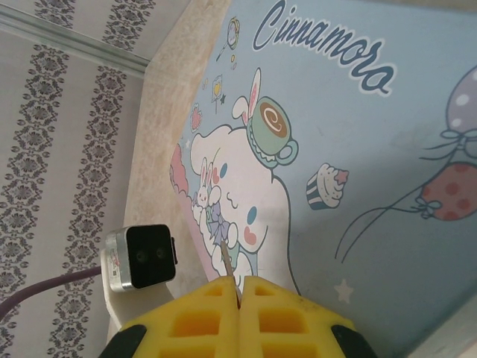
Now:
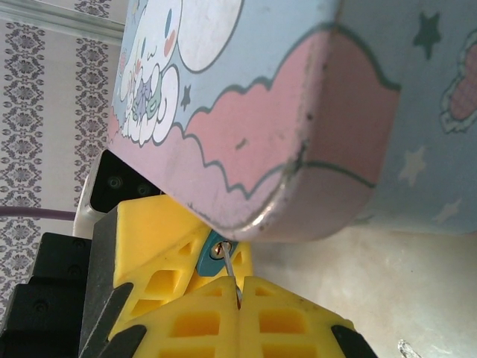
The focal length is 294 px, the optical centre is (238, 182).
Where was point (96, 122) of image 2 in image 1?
[103, 148]
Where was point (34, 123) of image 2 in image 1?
[44, 143]
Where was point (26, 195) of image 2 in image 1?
[23, 213]
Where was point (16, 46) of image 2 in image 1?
[40, 67]
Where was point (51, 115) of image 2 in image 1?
[61, 137]
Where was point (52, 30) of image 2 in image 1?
[76, 55]
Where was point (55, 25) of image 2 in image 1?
[80, 52]
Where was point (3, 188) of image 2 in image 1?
[2, 204]
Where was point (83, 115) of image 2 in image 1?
[92, 140]
